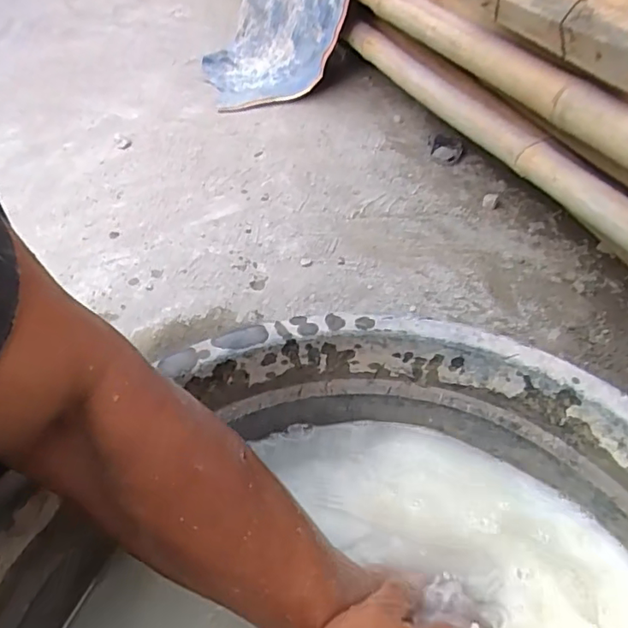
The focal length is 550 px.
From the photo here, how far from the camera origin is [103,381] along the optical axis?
265 millimetres

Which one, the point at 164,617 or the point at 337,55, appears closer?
the point at 164,617

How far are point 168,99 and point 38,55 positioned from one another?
47.8cm

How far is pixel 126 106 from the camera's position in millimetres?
1232

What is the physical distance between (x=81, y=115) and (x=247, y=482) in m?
1.155

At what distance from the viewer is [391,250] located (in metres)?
0.856

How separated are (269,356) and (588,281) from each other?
0.564 meters

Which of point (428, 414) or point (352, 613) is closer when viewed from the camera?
point (352, 613)

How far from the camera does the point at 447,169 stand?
0.987 m

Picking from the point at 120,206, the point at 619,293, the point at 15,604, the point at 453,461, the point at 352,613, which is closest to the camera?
the point at 352,613

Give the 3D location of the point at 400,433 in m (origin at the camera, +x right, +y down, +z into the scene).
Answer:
(0.078, 0.106, 0.493)

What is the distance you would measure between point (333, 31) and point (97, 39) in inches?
32.67

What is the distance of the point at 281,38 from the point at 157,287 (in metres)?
0.724

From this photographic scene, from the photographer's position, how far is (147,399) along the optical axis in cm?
28.1

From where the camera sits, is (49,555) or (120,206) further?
(120,206)

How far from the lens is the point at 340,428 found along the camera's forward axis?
1.644 feet

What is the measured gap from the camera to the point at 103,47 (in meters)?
1.514

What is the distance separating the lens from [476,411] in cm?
46.1

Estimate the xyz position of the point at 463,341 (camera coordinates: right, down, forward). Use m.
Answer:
(0.118, 0.022, 0.432)

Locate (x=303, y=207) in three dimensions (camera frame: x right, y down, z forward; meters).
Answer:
(-0.017, -0.179, 0.927)

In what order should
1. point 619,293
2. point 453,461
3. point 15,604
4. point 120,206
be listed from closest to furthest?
point 15,604 → point 453,461 → point 619,293 → point 120,206

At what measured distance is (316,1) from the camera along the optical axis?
3.529 feet

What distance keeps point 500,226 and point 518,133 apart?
0.191 metres
